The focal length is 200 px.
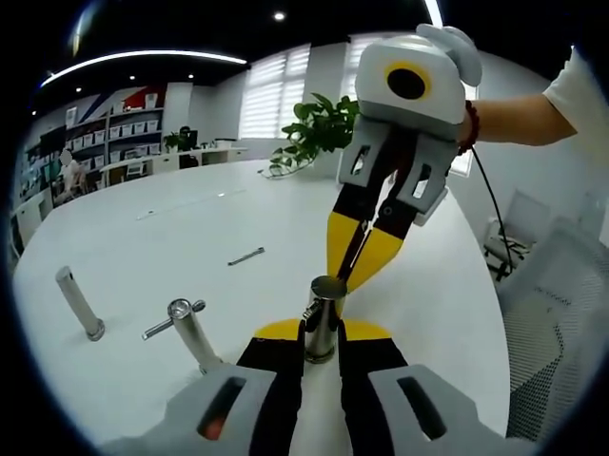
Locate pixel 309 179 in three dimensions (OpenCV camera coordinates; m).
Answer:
(-0.031, -0.196, 0.732)

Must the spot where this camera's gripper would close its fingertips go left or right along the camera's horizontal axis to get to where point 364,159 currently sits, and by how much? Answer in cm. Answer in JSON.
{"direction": "right", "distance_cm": 2.9}

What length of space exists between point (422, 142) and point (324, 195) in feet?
1.38

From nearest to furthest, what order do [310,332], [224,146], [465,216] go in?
[310,332] → [465,216] → [224,146]

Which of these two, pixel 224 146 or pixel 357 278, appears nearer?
pixel 357 278

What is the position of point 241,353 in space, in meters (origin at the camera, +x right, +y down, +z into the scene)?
(-0.055, 0.088, 0.118)

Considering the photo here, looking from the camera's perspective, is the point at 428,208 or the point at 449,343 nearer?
the point at 428,208

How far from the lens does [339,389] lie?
0.337 ft

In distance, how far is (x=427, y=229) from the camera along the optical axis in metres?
0.40

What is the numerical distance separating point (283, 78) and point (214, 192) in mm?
3540

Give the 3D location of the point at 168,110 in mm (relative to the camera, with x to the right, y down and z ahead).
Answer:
(-3680, -2987, 3258)

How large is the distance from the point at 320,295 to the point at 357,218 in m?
0.05

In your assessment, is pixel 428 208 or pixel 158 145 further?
pixel 158 145

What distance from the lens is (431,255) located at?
291 millimetres

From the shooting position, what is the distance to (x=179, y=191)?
0.46m

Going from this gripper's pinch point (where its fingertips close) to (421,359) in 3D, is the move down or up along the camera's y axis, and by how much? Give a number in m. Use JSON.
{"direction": "down", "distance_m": 0.044}

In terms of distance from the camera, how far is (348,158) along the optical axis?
0.441 ft

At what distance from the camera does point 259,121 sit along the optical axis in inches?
132.81

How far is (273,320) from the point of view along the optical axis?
15.3 centimetres

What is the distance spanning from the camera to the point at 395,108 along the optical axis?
0.11m

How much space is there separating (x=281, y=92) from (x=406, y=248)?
368.9 cm

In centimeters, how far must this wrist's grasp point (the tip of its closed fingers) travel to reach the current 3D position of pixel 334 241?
5.4

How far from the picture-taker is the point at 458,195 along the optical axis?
1.83m

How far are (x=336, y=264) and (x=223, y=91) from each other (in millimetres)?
5717

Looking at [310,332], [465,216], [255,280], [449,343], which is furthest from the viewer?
[465,216]

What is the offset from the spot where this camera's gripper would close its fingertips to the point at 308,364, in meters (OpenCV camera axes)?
(-0.010, 0.035, 0.004)

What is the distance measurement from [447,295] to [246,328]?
220mm
